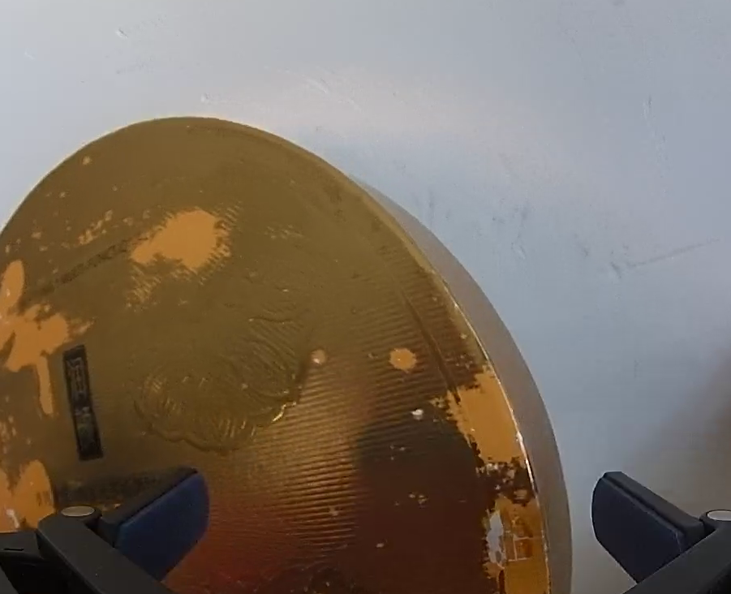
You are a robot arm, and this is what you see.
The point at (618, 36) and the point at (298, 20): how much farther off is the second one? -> about 3.7 cm
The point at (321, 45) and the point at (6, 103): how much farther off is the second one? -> about 5.8 cm
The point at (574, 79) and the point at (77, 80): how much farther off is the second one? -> about 6.8 cm
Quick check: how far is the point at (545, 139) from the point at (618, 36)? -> about 6.0 cm
